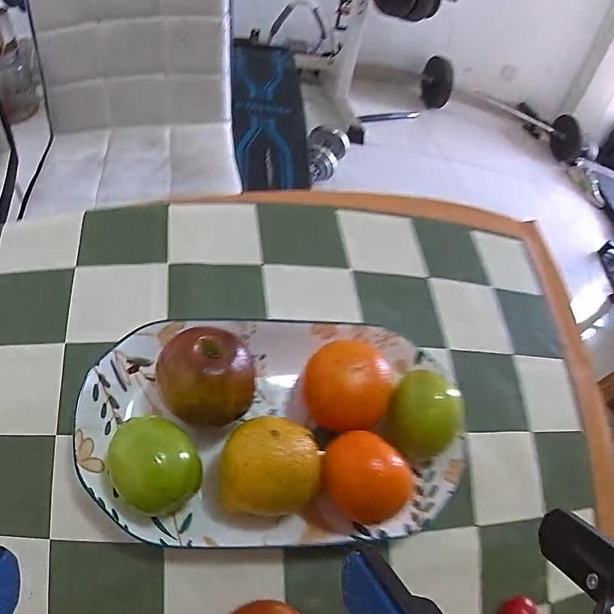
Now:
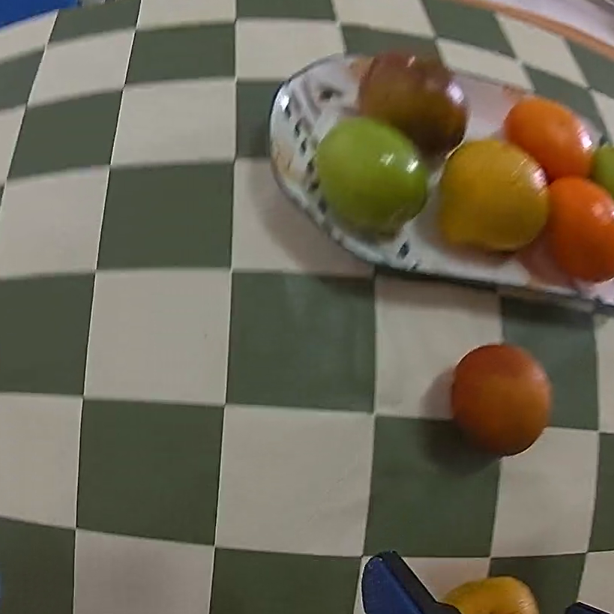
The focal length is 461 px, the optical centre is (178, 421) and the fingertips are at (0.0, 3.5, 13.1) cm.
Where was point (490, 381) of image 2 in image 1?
out of view
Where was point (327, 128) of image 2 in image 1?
[130, 408]
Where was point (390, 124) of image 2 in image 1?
[174, 412]
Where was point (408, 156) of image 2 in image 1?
[183, 448]
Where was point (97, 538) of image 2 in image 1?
out of view
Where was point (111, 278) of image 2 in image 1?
out of view
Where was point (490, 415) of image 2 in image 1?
out of view
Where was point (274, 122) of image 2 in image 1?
[81, 408]
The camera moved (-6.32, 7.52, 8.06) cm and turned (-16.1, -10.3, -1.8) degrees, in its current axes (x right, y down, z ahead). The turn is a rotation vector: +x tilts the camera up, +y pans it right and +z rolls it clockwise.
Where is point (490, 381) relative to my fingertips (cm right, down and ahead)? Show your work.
In image 1: out of view, so can't triangulate
Estimated depth ~ 17.4 cm
Right of the camera ~ 14.2 cm
Down from the camera ~ -1.9 cm
From the fingertips = (right, down, depth) - fingertips = (14.2, -1.9, 17.4) - (0.0, 3.5, 13.1) = (14.2, -5.4, 4.3) cm
Between the fingers? no
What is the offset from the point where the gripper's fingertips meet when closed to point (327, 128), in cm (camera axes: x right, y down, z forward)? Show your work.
In image 1: (130, 408)
Lens distortion: too large to triangulate
Estimated depth ~ 22.9 cm
Right of the camera ~ 9.2 cm
Down from the camera ~ -17.9 cm
From the fingertips = (right, down, depth) - fingertips = (9.2, -17.9, 22.9) - (0.0, 3.5, 13.1) = (9.2, -21.4, 9.8) cm
Between the fingers? no
